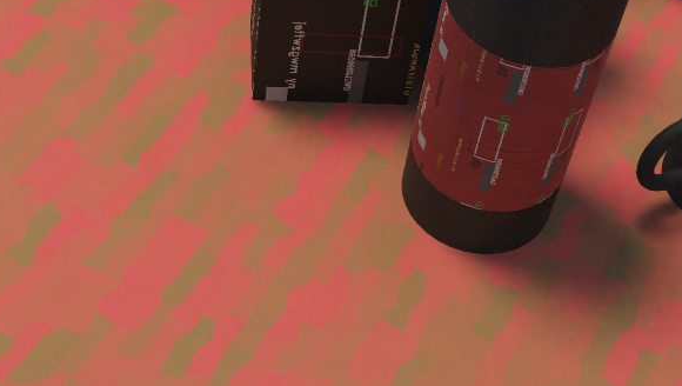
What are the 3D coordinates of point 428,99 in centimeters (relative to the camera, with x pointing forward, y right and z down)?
(77.1, 4.6, -4.9)

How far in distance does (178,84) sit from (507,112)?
0.232m

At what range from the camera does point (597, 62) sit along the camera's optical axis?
71.9 cm

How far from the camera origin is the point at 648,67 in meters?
0.928

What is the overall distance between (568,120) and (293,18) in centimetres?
17.1

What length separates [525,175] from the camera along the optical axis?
77.1cm

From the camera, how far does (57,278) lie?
785mm

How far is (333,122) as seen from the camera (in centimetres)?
87.2

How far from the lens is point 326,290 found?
0.799m

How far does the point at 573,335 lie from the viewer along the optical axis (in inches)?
31.42

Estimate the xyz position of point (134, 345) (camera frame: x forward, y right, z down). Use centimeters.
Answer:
(76.6, -10.6, 7.8)

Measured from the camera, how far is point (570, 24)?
2.232 feet

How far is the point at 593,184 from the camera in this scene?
0.865 metres

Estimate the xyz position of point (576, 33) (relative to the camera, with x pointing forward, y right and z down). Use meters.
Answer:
(0.687, 0.110, -0.074)
